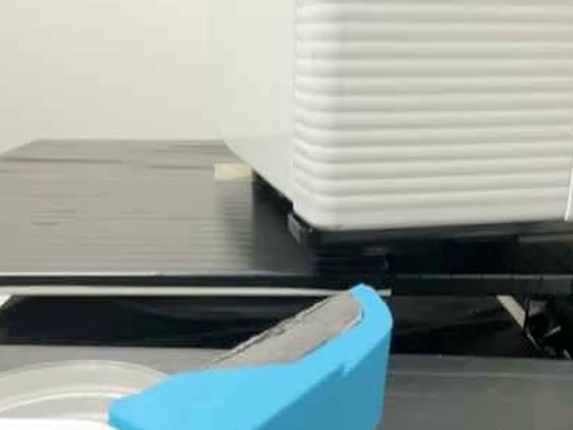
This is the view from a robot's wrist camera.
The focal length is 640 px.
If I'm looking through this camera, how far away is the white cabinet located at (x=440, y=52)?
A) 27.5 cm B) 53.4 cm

A)

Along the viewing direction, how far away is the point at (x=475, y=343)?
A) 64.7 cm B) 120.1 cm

A)

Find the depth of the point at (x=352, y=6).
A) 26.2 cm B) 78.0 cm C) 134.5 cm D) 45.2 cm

A)

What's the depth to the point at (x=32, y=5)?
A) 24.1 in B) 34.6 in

B)

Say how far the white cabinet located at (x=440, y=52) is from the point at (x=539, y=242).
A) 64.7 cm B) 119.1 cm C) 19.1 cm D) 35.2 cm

C)

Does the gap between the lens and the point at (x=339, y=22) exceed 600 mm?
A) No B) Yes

A)

